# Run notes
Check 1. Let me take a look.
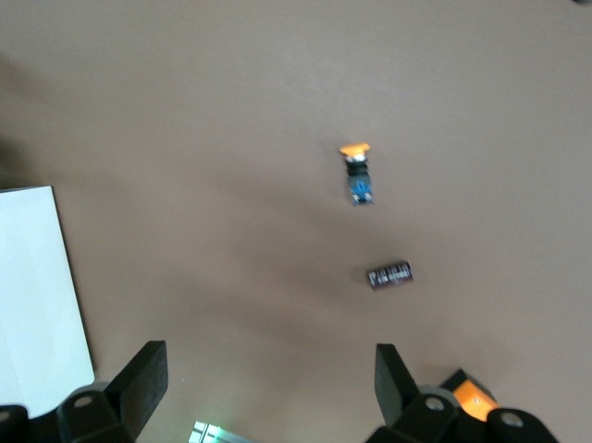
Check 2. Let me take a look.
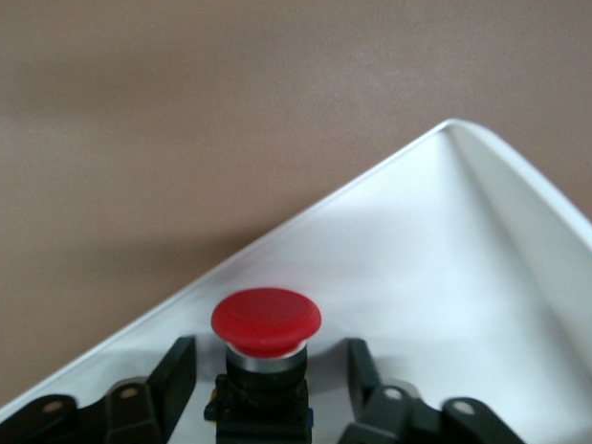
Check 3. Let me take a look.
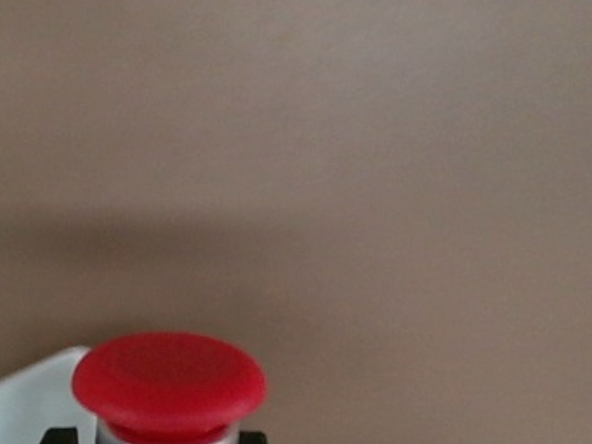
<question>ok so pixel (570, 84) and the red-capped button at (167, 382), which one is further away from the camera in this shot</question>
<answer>pixel (570, 84)</answer>
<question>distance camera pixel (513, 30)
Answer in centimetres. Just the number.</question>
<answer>42.5</answer>
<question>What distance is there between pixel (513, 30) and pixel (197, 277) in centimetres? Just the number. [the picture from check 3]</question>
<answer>24.5</answer>
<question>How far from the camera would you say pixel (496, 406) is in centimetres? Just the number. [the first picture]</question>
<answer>53.3</answer>
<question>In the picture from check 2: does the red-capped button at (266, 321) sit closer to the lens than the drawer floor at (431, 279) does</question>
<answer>yes</answer>
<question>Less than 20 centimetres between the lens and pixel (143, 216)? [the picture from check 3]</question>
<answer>no</answer>
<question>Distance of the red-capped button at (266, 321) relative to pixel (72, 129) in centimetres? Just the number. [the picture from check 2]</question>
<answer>24.4</answer>
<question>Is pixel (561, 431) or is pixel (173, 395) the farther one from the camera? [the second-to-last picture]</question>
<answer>pixel (561, 431)</answer>
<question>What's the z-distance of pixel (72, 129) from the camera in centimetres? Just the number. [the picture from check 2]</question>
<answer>28.7</answer>
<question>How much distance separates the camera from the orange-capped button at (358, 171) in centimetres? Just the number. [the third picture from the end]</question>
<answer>48.4</answer>
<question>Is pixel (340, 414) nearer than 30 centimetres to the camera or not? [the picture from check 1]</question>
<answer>no</answer>
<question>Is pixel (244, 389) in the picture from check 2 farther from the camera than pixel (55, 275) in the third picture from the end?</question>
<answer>no</answer>
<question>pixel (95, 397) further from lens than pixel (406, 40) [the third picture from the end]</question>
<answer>no</answer>
